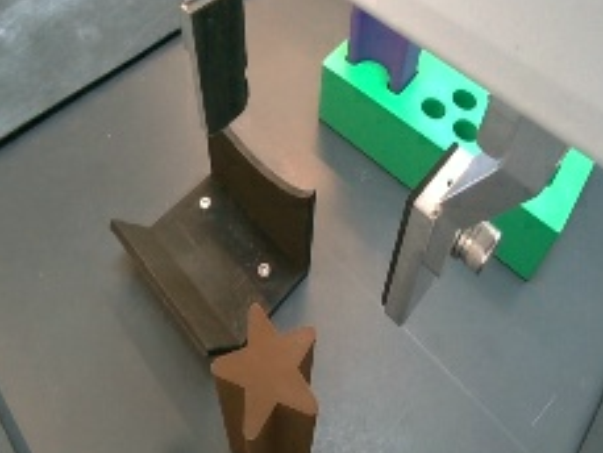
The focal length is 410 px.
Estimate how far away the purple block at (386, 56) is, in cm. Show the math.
Real size ≈ 6.5 cm
Endpoints: (352, 33), (415, 75)
Apparent size = √((415 − 352)² + (75 − 33)²) = 76 px
Depth = focal length × real size / apparent size = 410 × 6.5 / 76 = 35.1 cm
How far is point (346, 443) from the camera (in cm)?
28.5
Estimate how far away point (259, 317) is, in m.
0.21
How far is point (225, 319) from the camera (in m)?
0.32
